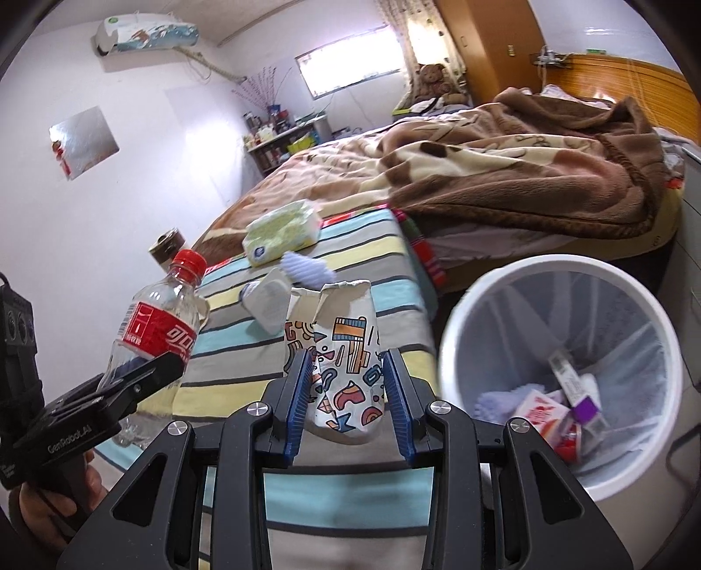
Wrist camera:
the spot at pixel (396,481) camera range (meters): 0.148
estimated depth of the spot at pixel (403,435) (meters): 0.074
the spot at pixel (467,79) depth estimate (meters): 1.681
